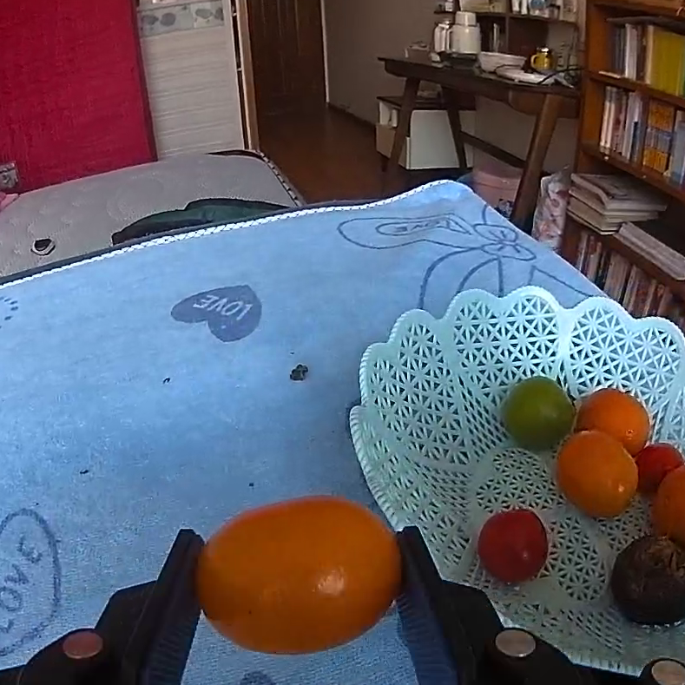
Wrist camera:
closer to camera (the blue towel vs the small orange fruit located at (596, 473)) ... the small orange fruit
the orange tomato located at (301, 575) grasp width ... 43 mm
